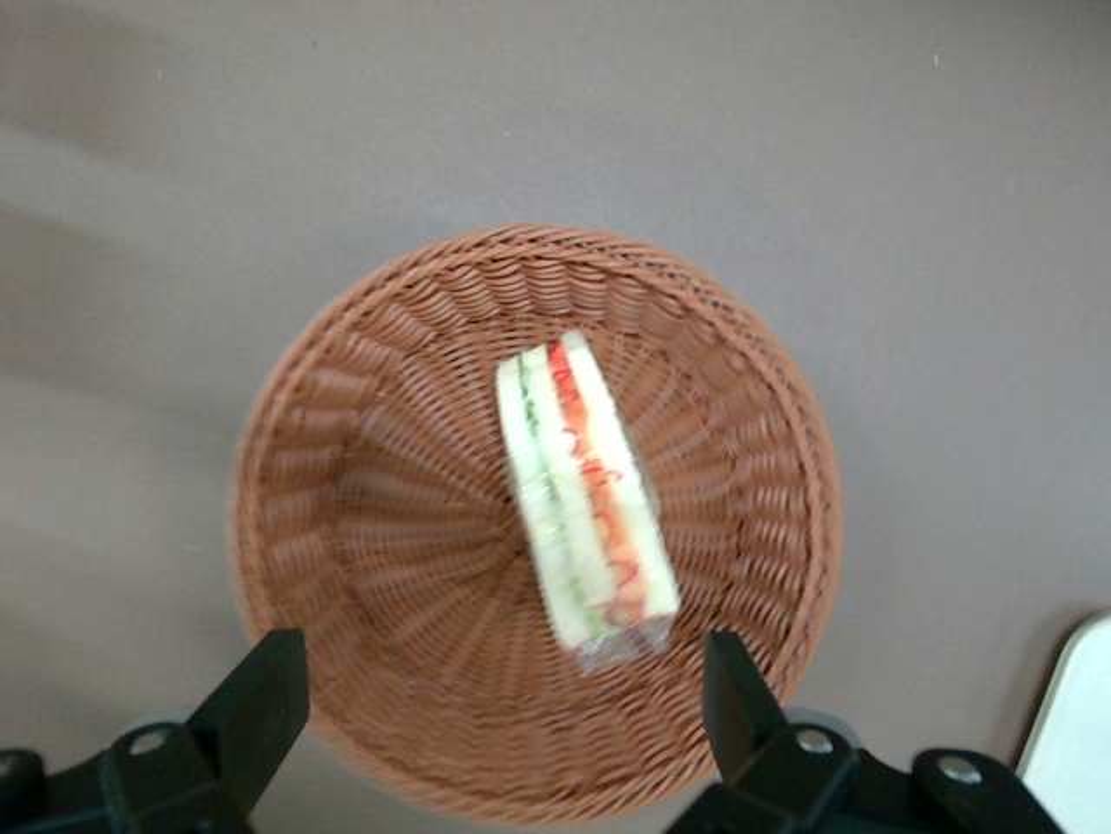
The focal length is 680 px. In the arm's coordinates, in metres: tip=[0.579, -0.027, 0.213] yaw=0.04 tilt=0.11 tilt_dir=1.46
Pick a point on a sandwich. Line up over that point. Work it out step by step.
Sandwich: pixel (584, 504)
Going straight down, the gripper lands at: (524, 542)
Gap right in the image ~ 0.025 m
Gap up in the image ~ 0.015 m
Image right, in the arm's axes = (cos(yaw), sin(yaw)) = (cos(0.04), sin(0.04)) = (0.999, 0.040)
Image up, in the arm's axes = (-sin(yaw), cos(yaw)) = (-0.040, 0.999)
Move = gap right * image right + gap up * image up = 0.025 * (0.999, 0.040) + 0.015 * (-0.040, 0.999) = (0.024, 0.016) m
Target = tip + move = (0.579, -0.027) + (0.024, 0.016) = (0.603, -0.011) m
Distance to move = sqrt(0.024**2 + 0.016**2) = 0.029 m
Lined up before moving (within 0.02 m)? 0.029 >= 0.02, so no
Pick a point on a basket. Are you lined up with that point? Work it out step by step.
Basket: pixel (348, 522)
Going straight down, the gripper lands at: (524, 542)
Gap right in the image ~ -0.097 m
Gap up in the image ~ -0.009 m (as if seen from straight overhead; perspective puts the point's pixel above the landing spot)
Image right, in the arm's axes = (cos(yaw), sin(yaw)) = (cos(0.04), sin(0.04)) = (0.999, 0.040)
Image up, in the arm's axes = (-sin(yaw), cos(yaw)) = (-0.040, 0.999)
Move = gap right * image right + gap up * image up = -0.097 * (0.999, 0.040) + (-0.009) * (-0.040, 0.999) = (-0.097, -0.013) m
Target = tip + move = (0.579, -0.027) + (-0.097, -0.013) = (0.482, -0.040) m
Distance to move = sqrt((-0.097)**2 + (-0.013)**2) = 0.098 m
Lined up (within 0.02 m)? 0.098 >= 0.02, so no
